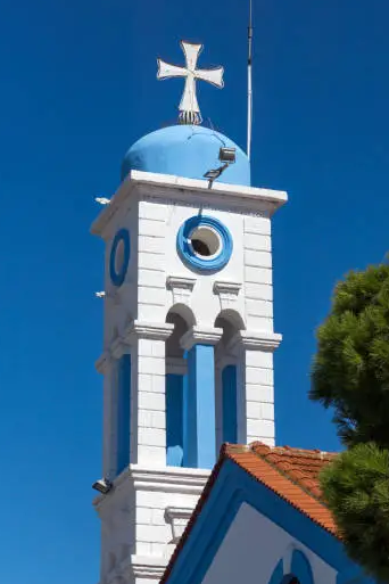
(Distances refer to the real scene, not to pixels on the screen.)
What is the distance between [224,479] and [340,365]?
6675mm

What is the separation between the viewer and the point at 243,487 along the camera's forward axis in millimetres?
18531

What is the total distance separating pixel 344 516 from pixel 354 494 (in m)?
0.21

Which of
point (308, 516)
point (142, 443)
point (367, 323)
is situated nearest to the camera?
point (367, 323)

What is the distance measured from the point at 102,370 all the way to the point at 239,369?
2.89 metres

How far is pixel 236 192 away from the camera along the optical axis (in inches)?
1286

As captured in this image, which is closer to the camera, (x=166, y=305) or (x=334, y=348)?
(x=334, y=348)

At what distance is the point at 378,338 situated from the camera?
12.4 m

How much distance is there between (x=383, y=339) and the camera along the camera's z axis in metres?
12.4

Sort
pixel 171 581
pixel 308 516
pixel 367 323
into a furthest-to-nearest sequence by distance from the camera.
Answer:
1. pixel 171 581
2. pixel 308 516
3. pixel 367 323

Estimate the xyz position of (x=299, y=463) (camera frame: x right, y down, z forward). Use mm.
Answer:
(1177, 1921, 18716)

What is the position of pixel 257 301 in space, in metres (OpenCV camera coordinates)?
(1.23, 0.18, 32.68)

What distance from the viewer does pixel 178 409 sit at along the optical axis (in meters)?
32.4

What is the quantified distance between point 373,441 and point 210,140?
21.0 meters

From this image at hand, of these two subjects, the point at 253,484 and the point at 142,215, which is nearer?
the point at 253,484

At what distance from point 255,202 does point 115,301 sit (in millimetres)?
3383

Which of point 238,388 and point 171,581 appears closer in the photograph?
point 171,581

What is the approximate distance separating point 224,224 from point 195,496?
18.4ft

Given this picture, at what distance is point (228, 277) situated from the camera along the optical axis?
3269 centimetres

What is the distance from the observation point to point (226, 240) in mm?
32659

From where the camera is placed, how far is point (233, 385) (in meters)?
32.7

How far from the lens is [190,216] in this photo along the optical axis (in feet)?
106

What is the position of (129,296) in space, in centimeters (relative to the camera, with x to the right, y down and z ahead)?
(-126, 9, 3223)
